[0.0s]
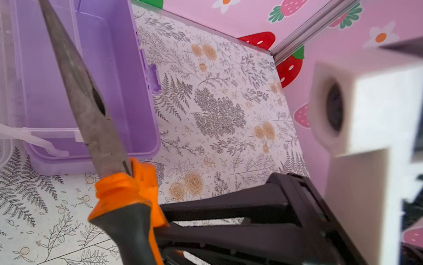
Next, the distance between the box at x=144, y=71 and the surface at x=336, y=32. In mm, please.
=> Around 588 mm.
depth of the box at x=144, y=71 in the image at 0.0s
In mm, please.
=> Depth: 330 mm.
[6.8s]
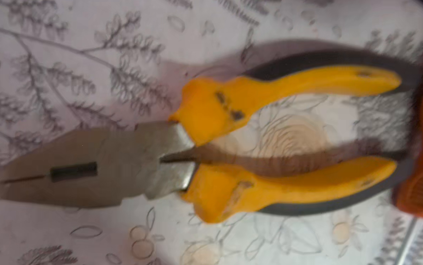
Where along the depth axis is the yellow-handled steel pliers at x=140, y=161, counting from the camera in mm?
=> Its depth is about 73 mm.
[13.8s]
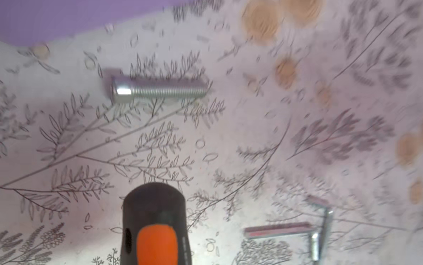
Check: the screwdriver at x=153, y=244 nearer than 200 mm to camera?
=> Yes
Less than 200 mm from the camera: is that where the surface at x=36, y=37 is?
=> Yes
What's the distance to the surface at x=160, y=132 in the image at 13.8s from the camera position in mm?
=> About 151 mm from the camera.
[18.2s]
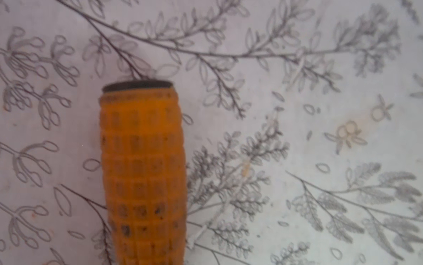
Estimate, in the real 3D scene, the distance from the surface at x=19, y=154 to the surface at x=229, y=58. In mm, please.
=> roughly 85 mm
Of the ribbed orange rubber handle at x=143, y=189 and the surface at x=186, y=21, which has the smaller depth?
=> The ribbed orange rubber handle at x=143, y=189 is nearer the lens.
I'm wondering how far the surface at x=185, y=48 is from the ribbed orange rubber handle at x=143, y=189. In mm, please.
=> About 54 mm, straight-line.
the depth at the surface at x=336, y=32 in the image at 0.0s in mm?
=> The camera is 739 mm from the surface at x=336, y=32 in the image at 0.0s.
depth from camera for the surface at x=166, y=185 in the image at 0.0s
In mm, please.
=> Around 370 mm.
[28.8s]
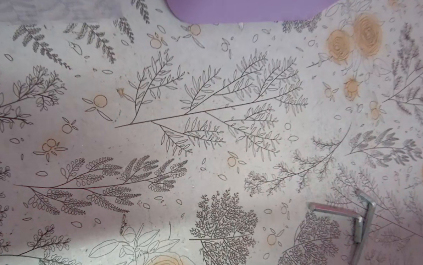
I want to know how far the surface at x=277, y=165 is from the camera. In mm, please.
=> Looks like 218 mm.
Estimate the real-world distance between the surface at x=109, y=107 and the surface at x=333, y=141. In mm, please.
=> Looks like 206 mm.
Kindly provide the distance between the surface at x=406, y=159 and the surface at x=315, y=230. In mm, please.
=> Around 141 mm.
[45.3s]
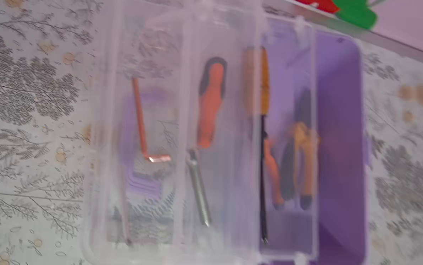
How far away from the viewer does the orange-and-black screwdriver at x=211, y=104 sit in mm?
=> Depth: 246 mm.
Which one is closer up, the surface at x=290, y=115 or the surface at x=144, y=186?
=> The surface at x=144, y=186 is in front.
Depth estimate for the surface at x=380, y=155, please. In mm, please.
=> Its depth is about 449 mm.
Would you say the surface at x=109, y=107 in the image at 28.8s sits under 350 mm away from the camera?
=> Yes
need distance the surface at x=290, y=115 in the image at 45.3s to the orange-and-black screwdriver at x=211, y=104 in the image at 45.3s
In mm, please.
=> approx 181 mm
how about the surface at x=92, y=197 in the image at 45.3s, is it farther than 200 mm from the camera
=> Yes
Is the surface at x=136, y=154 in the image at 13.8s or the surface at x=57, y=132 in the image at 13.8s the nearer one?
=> The nearer one is the surface at x=57, y=132 in the image at 13.8s.
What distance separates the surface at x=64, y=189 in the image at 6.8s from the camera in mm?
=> About 63 mm.
